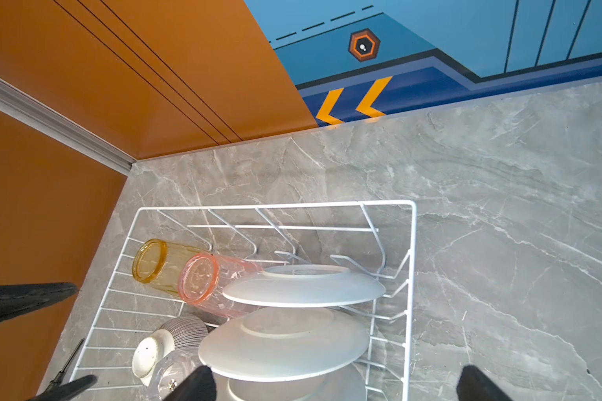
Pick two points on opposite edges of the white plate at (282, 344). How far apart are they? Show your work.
True size ≈ 16.2 cm
Edge pixels: (200, 344), (367, 344)
Size in pixels = 367 − 200 = 167 px
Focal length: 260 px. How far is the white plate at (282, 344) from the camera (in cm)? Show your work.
Distance from the camera = focal length × true size / size in pixels = 260 × 16.2 / 167 = 25.2 cm
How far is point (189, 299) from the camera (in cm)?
33.0
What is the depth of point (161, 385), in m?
0.300
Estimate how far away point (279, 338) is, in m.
0.244
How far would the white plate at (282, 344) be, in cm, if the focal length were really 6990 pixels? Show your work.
Distance from the camera = focal length × true size / size in pixels = 6990 × 16.2 / 167 = 678.1 cm
